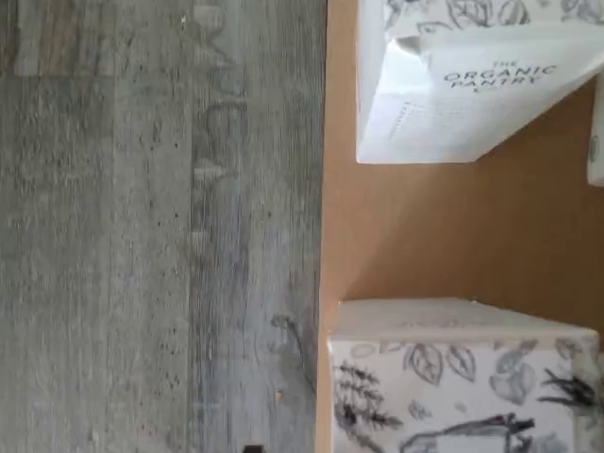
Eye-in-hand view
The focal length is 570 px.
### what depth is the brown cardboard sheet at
0.315 metres from the camera.

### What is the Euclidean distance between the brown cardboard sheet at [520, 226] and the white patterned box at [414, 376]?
I get 0.209 metres.

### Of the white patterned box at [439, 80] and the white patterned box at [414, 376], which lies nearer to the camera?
Closer: the white patterned box at [414, 376]

